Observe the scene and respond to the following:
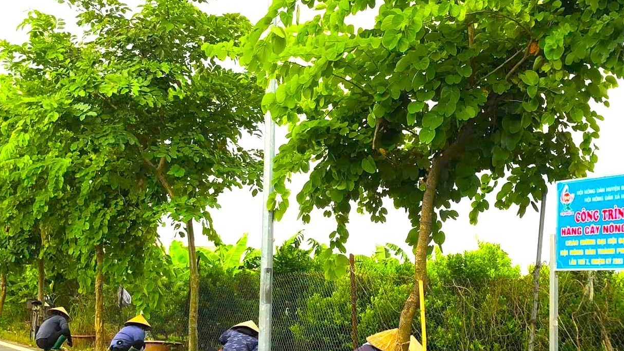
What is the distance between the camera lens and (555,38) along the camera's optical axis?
5924 mm

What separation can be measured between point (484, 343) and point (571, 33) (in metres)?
3.87

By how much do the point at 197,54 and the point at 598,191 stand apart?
7657 millimetres

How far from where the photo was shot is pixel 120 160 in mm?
11663

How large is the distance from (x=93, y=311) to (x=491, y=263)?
42.6ft

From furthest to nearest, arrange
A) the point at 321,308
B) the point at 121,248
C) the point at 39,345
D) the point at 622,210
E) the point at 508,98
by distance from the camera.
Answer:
the point at 39,345
the point at 121,248
the point at 321,308
the point at 508,98
the point at 622,210

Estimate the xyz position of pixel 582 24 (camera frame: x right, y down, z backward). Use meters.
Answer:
(2.29, -1.27, -6.02)

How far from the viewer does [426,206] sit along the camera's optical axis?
7835 mm

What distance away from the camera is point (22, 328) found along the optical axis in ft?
73.0

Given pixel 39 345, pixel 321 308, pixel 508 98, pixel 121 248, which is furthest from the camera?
pixel 39 345

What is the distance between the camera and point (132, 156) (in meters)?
11.8

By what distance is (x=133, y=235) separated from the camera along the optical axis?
12648 mm

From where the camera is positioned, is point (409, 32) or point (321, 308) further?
point (321, 308)

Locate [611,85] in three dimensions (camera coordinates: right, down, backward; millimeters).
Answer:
(3115, -929, -7371)

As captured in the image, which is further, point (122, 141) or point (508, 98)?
point (122, 141)

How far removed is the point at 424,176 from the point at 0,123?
37.6 feet

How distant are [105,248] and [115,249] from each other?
121 centimetres

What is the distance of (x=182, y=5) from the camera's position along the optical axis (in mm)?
11434

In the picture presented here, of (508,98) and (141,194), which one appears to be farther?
(141,194)

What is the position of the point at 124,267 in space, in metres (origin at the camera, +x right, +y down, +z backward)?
(-3.40, 1.67, -12.54)

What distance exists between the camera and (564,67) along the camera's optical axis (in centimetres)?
644

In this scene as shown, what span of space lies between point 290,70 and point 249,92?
15.2 feet

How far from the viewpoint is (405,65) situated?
6.45 m
